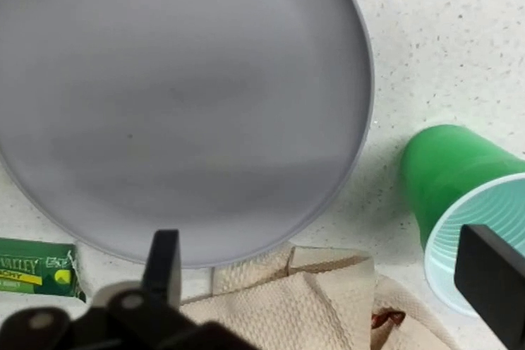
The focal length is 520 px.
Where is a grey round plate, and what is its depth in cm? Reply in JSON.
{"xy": [176, 83], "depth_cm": 35.5}
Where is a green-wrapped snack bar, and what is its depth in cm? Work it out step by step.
Position in the image: (5, 267)
Endpoints: (2, 290), (7, 239)
Size in pixels = √((7 - 2)² + (290 - 239)²) = 51 px
Real size ≈ 4.2 cm
Distance from the camera = focal length · real size / size in pixels = 520 · 4.2 / 51 = 42.8 cm
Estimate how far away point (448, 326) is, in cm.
43.9
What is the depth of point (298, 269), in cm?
41.5
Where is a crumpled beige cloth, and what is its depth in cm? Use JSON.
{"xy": [287, 309], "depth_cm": 41.1}
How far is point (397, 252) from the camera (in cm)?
41.0
